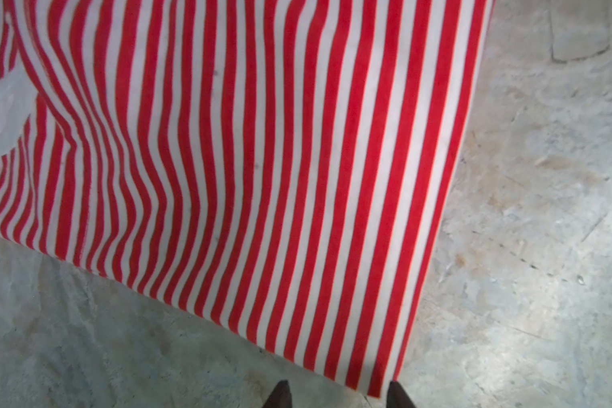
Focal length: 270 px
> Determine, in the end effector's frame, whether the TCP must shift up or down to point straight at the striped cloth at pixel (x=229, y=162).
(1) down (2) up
(2) up
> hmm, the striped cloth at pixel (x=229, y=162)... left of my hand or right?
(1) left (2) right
(1) left
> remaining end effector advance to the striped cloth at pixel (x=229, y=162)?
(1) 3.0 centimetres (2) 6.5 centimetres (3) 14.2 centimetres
(2) 6.5 centimetres
